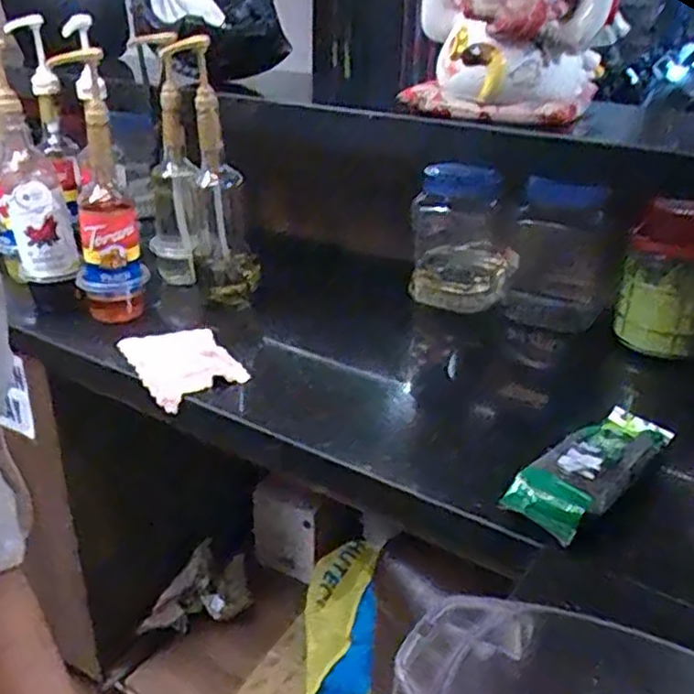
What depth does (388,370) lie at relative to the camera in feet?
4.347

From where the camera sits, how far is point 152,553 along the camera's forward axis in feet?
4.918

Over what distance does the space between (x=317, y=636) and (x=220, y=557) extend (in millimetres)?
293

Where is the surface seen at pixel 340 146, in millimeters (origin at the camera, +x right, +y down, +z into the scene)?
(-12, -351, 1258)

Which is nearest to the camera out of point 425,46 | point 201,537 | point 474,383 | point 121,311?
point 425,46

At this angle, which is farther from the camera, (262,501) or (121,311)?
(262,501)

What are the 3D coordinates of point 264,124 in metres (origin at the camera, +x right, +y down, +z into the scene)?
(-0.159, -0.428, 1.382)

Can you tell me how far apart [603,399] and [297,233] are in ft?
2.079

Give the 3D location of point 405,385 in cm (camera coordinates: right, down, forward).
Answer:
(10.6, 7.1, 130.7)

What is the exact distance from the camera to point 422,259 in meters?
1.142

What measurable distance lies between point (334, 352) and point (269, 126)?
0.451 meters

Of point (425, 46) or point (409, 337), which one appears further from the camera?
point (409, 337)

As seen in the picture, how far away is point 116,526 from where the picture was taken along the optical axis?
1498mm

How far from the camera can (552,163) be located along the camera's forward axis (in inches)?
35.61

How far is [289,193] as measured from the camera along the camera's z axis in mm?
1367

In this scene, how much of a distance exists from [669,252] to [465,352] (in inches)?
13.66

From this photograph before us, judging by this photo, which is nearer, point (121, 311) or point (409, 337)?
point (121, 311)

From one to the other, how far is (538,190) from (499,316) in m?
0.262

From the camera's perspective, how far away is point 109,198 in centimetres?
97.4

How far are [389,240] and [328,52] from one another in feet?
3.648

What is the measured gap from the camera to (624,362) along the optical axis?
3.542 feet

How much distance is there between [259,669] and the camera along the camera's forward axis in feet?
4.384

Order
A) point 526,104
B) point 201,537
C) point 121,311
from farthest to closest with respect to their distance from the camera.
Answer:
point 201,537, point 121,311, point 526,104
